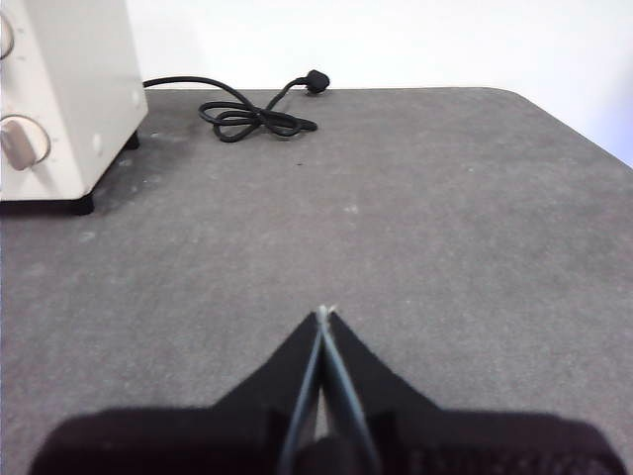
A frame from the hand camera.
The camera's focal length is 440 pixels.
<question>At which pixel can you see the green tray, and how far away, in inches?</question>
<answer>I can't tell, because I don't see any green tray.</answer>
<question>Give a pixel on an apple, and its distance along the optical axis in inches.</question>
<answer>I can't find the apple in this picture.</answer>
